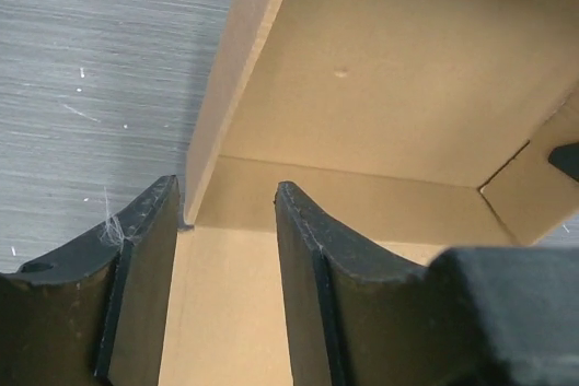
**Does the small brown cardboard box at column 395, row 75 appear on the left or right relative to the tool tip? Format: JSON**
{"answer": "right"}

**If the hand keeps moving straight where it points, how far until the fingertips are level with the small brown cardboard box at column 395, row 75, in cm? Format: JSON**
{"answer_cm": 12.2}

